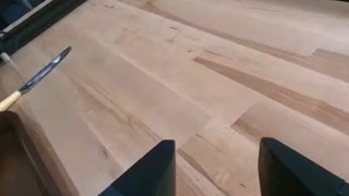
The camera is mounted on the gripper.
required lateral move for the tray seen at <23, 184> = left
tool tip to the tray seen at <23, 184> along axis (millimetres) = 211
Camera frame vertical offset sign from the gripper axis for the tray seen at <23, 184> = down
